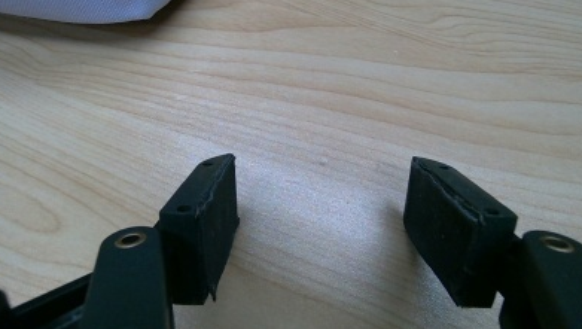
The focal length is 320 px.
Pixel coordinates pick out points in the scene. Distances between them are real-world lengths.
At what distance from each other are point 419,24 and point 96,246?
0.165m

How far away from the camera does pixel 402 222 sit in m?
0.106

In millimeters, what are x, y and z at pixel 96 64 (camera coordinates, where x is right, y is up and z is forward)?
(-85, 44, 143)

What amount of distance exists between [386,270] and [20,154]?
13.5 centimetres

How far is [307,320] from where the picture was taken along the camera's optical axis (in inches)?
3.58

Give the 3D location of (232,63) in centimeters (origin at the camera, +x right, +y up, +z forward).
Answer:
(-2.5, 4.4, 14.3)

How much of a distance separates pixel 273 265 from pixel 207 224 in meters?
0.037

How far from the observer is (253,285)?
96mm

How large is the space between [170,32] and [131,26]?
0.020 meters

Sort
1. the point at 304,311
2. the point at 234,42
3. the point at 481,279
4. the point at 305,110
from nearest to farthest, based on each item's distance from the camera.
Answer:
the point at 481,279 < the point at 304,311 < the point at 305,110 < the point at 234,42

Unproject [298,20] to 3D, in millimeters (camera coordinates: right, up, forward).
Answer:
(4, 70, 158)

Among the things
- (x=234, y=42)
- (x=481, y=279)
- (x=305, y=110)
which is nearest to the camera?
(x=481, y=279)

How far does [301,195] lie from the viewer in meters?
0.111

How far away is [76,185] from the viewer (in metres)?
0.113

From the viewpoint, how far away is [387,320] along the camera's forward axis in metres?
0.091

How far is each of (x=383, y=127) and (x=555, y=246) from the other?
7.4cm

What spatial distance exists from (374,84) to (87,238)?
12.1 centimetres

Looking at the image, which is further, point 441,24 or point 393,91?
point 441,24

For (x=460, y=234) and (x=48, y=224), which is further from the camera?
(x=48, y=224)

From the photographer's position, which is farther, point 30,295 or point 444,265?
point 30,295

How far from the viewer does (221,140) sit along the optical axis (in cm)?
12.3

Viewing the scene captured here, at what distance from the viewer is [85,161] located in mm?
118

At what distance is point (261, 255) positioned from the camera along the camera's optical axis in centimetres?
10.1
